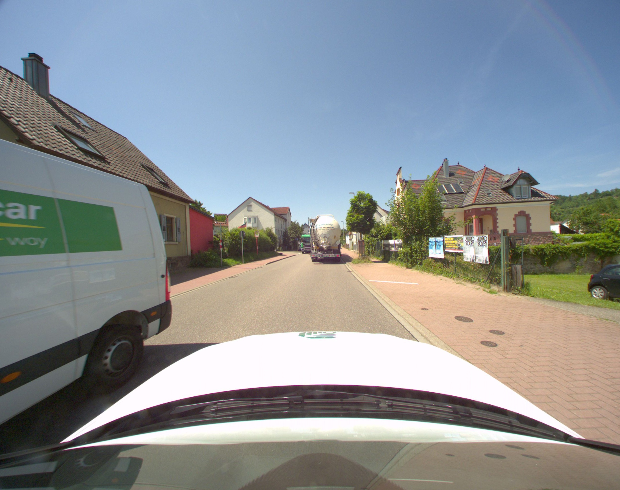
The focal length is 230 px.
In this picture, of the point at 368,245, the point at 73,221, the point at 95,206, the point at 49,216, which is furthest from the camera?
the point at 368,245

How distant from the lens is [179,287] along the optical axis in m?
3.71

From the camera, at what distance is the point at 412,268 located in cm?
1218

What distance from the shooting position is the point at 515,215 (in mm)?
27747

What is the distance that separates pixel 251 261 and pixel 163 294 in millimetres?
18915

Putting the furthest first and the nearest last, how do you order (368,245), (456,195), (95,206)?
(456,195) > (368,245) > (95,206)

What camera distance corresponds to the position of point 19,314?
1.74m

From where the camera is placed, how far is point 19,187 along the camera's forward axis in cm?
187

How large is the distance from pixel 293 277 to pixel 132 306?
829 cm

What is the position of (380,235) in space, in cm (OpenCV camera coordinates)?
(612, -76, 2131)

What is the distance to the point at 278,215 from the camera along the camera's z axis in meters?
52.0

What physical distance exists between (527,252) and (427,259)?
18.9m

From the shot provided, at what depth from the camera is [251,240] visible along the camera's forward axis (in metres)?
24.2

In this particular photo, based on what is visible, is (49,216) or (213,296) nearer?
(49,216)

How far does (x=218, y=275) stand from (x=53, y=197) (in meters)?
11.7

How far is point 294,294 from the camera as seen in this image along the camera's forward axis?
7164mm

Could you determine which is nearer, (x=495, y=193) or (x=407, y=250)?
(x=407, y=250)

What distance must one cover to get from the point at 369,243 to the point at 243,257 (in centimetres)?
1133

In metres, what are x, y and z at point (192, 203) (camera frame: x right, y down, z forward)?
(-8.62, -2.83, 16.40)

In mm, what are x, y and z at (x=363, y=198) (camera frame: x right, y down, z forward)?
(3587, -3206, 16800)

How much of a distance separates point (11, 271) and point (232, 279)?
1023 centimetres

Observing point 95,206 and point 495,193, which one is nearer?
point 95,206

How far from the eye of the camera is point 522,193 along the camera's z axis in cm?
2770
